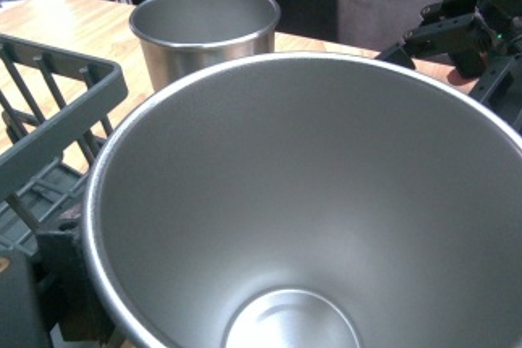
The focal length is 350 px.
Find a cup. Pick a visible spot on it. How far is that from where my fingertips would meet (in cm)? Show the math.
Where the fingertips would meet: at (299, 190), depth ≈ 11.4 cm
Cup: at (202, 25), depth ≈ 21.9 cm
Ahead = object depth − fingertip depth = 21.9 − 11.4 = 10.5 cm
Right of the fingertips ≈ -5.2 cm
Down from the fingertips ≈ -9.6 cm
Straight-line distance = √(ahead² + right² + down²) = √(10.5² + (-5.2)² + (-9.6)²) = 15.1 cm
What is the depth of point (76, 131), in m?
0.100
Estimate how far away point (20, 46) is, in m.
0.122
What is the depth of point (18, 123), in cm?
16.0
